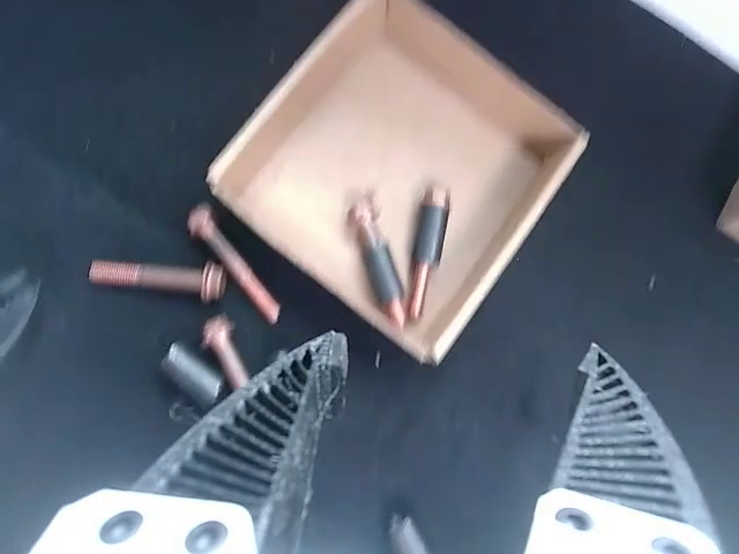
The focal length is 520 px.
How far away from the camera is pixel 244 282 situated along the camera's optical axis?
0.31 m

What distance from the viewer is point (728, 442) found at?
320 millimetres

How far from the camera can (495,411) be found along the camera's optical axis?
1.033ft

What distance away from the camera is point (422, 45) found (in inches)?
12.58

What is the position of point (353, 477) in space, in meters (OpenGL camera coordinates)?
(-0.006, -0.120, -0.305)

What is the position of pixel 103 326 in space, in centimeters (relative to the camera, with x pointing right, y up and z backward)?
(-15.4, -3.3, -31.1)

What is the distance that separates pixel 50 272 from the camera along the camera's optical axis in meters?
0.31

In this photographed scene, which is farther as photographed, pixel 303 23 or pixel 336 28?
pixel 303 23

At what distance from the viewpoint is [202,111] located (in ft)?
1.08

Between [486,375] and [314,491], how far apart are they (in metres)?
0.12

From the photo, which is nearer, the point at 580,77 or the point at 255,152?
the point at 255,152

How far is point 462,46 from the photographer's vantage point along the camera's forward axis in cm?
30.1

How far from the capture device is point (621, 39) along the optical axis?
352mm

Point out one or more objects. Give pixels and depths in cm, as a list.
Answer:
- box (295,110): 30.3 cm

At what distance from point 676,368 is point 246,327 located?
0.27 metres

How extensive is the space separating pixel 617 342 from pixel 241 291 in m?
0.23

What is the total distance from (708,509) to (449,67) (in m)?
0.31
